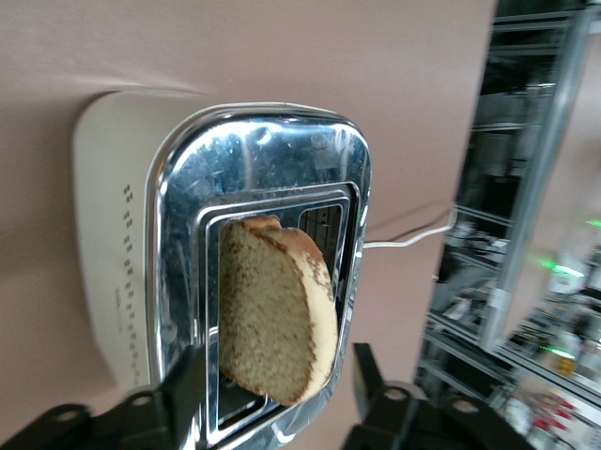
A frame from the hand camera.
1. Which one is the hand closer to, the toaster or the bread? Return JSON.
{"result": "bread"}
